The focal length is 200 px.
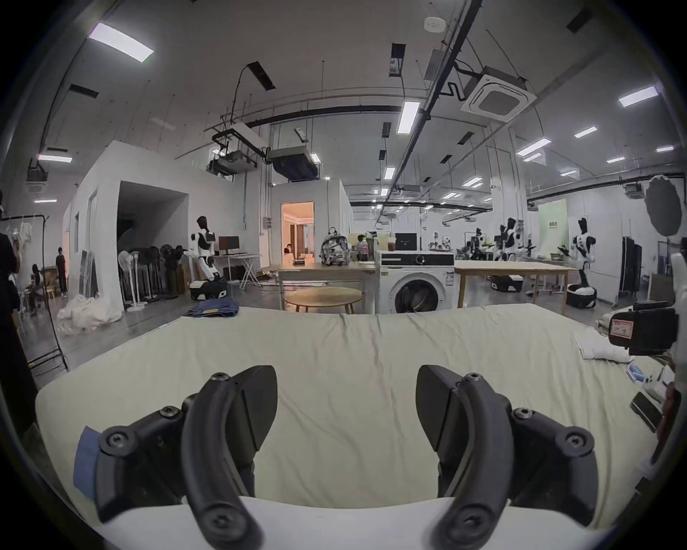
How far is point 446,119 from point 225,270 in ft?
27.144

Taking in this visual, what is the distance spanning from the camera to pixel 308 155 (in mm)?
4978

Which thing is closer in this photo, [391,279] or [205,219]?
[391,279]

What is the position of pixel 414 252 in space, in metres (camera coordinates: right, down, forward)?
(0.523, -0.167, 1.446)

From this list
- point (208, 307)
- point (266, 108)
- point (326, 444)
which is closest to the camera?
point (326, 444)

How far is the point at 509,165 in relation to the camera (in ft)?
15.244

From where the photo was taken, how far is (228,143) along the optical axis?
4198 mm

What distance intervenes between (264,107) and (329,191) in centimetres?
332.5

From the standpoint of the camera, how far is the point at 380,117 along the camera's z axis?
536.8 cm

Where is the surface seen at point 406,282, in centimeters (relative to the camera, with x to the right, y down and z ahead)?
(46.4, 5.0, 147.1)

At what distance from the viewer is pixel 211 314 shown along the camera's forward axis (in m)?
0.838

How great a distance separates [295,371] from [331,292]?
1.516 meters

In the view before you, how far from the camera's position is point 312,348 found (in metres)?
0.640

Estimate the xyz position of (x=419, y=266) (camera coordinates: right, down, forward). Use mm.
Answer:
(557, -69, 1434)

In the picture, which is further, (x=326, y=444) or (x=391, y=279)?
(x=391, y=279)

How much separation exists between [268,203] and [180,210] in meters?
2.941

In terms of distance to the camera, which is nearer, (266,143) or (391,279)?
(391,279)

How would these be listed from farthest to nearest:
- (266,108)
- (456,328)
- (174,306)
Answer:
1. (266,108)
2. (174,306)
3. (456,328)

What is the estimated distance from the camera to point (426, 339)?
0.665 m

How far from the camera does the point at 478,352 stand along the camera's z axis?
1.738ft

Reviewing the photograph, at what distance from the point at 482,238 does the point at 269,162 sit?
23.023 ft

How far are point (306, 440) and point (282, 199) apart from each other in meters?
7.013

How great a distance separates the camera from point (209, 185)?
174.60 inches
